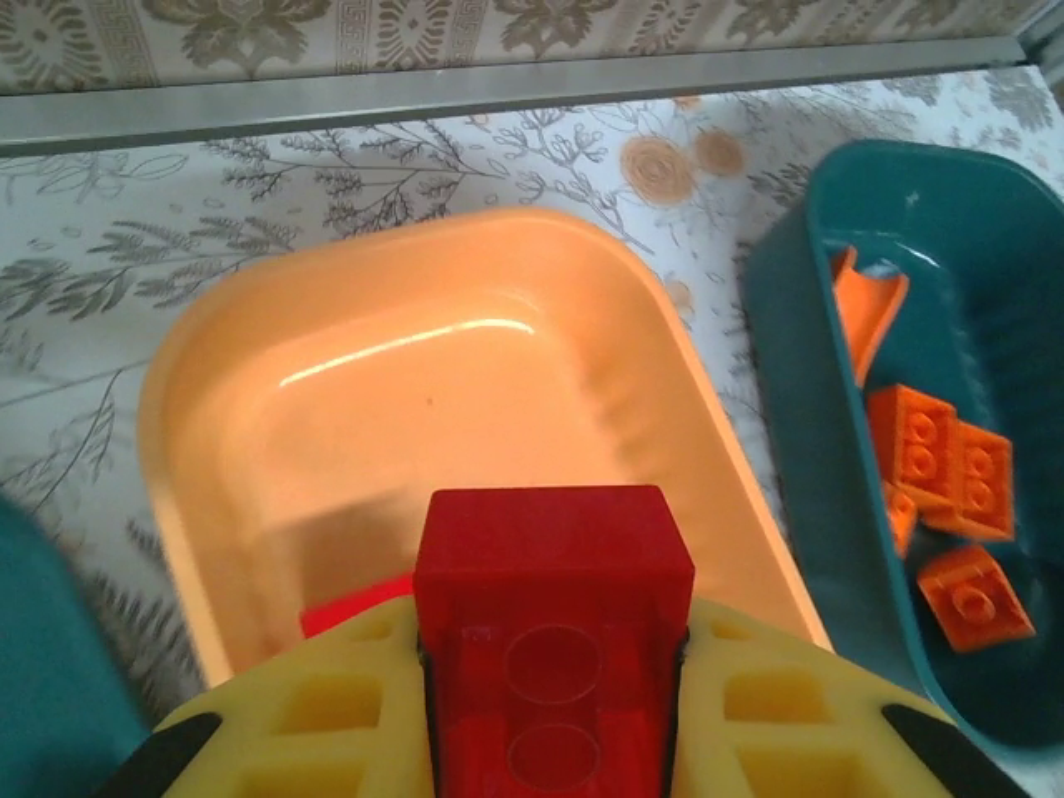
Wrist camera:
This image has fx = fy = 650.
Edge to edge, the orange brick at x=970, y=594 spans 3.2 cm.
